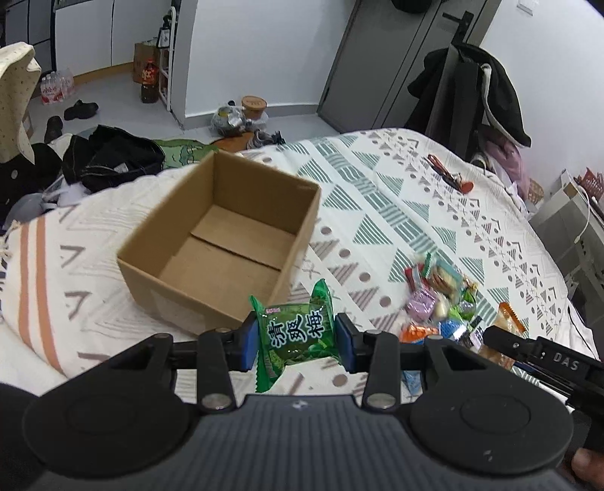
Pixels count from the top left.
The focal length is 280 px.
(1) Can you tell how far the empty cardboard box @ column 223, row 238 is from the camera, in cm? No need to be exact. Format: JSON
Solution: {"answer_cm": 37}
(2) depth from camera for the patterned bedspread @ column 415, row 196
Give it in cm. No need to be exact. Format: JSON
Solution: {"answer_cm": 56}
(3) Looking at this photo, what's the depth of the spot at column 342, row 222, in cm? No need to be exact. Format: JSON
Solution: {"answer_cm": 45}
(4) i need the depth for the green snack packet @ column 296, row 334
Give it in cm. No need to be exact. Format: JSON
Solution: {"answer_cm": 13}
(5) I'm trying to tell which is farther from the camera, the coat rack @ column 476, row 87 or the spot at column 261, row 399. Format: JSON
Solution: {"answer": "coat rack @ column 476, row 87"}
(6) Quick one: depth of the spot at column 310, row 197, in cm? No need to be exact. Format: JSON
Solution: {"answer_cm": 35}
(7) At what distance from the camera does the spot at column 212, row 187 appear, in cm? No need to be exact. Format: JSON
Solution: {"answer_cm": 38}
(8) How far does the camera sit from the spot at column 211, row 93, in cm? No need to be exact. Format: JSON
Solution: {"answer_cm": 121}
